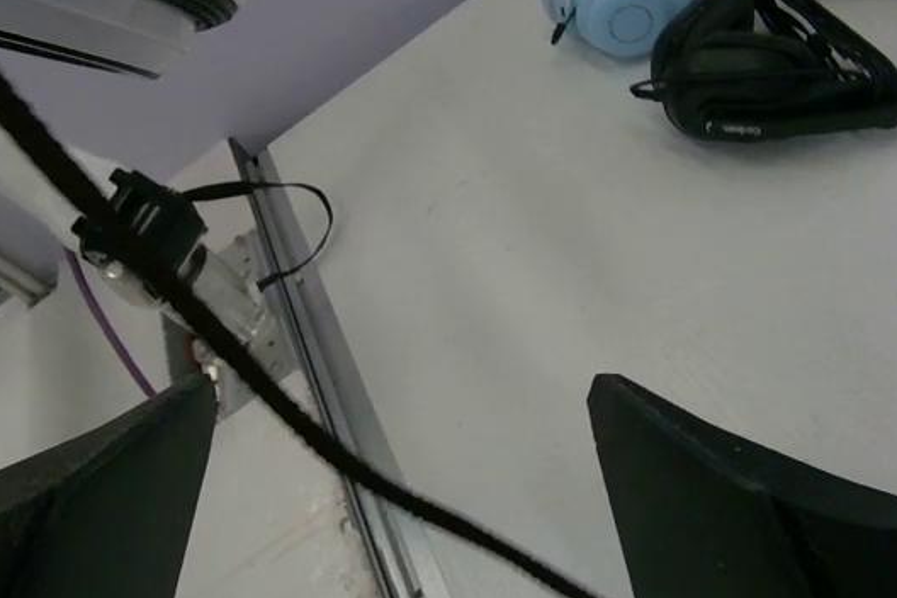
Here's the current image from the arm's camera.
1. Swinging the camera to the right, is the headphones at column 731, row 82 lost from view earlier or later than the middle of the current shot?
later
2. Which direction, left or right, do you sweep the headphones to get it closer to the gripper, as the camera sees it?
left
